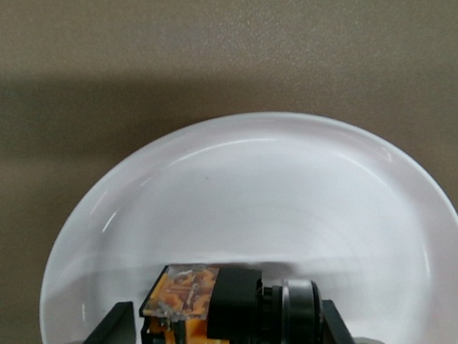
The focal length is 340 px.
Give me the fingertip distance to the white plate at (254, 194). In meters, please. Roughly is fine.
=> Looks like 0.06 meters.
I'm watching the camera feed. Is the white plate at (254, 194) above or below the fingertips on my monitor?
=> In the image, the white plate at (254, 194) is above the fingertips.
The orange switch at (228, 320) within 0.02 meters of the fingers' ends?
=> no
